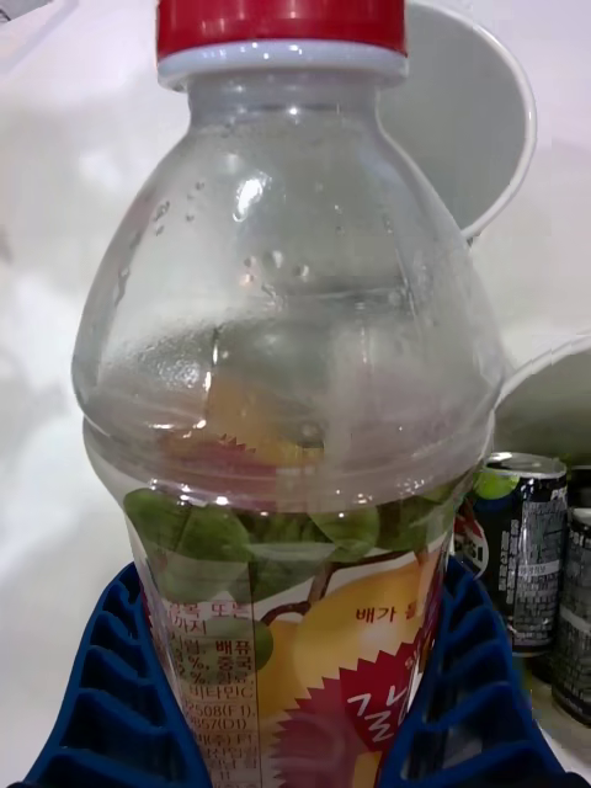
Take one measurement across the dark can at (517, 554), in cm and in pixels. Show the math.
True size: about 5.2 cm
Edge pixels: (463, 548), (562, 559)
Size in the image = sqrt((562 - 463)^2 + (559 - 548)^2) = 100 px
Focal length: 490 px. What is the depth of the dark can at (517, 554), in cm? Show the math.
Depth = focal length * true size / size in the image = 490 * 5.2 / 100 = 25.5 cm
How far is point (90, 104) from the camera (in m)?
0.612
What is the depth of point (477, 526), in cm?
27.1
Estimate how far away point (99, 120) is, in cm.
60.4
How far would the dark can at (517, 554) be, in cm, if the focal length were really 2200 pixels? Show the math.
Depth = focal length * true size / size in the image = 2200 * 5.2 / 100 = 114.4 cm
